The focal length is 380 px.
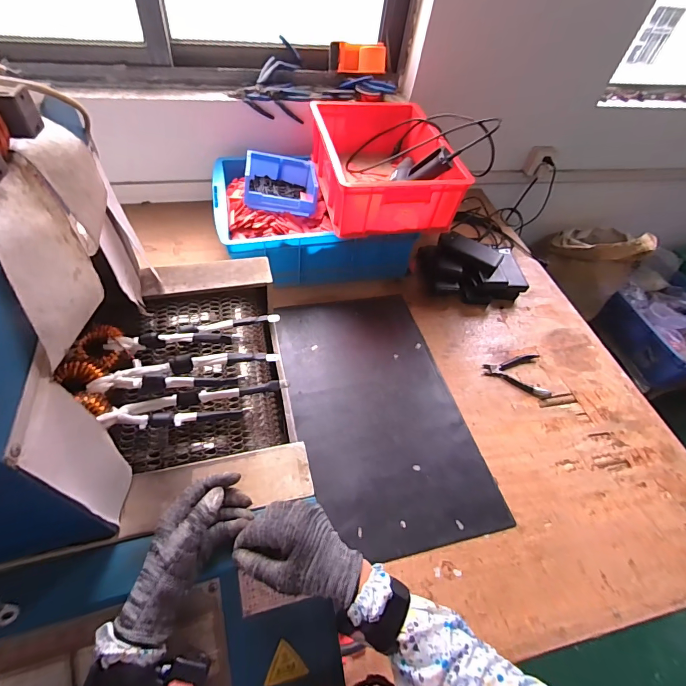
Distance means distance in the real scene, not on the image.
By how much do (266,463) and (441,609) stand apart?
0.242 m

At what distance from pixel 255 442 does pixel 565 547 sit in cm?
56.2

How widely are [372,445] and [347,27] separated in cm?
106.5

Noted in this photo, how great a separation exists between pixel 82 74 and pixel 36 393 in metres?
0.981

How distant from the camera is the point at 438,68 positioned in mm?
993

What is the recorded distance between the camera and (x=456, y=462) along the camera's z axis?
2.442ft

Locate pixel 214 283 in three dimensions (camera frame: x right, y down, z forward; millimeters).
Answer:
(-225, -105, 645)

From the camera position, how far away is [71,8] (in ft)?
3.030

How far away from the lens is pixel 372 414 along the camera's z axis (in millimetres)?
789

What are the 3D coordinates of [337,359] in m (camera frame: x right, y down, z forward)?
(-0.015, 0.034, 0.862)

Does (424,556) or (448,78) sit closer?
(424,556)

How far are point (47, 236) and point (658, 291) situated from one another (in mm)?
2226

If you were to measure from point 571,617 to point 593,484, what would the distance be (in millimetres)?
241

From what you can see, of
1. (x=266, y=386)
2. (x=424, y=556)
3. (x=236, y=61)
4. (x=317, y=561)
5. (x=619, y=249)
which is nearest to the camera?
(x=317, y=561)

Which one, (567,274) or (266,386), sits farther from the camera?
(567,274)

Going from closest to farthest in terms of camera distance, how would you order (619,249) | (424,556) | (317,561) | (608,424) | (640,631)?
(317,561)
(424,556)
(608,424)
(640,631)
(619,249)

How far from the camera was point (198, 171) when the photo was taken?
105.9 cm

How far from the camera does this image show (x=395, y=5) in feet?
3.094

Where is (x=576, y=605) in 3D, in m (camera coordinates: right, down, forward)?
(0.362, 0.408, 0.624)

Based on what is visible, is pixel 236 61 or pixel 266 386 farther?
pixel 236 61

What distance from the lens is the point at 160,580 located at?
35.0 cm

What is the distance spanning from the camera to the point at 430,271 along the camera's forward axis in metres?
0.991

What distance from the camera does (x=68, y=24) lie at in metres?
0.937
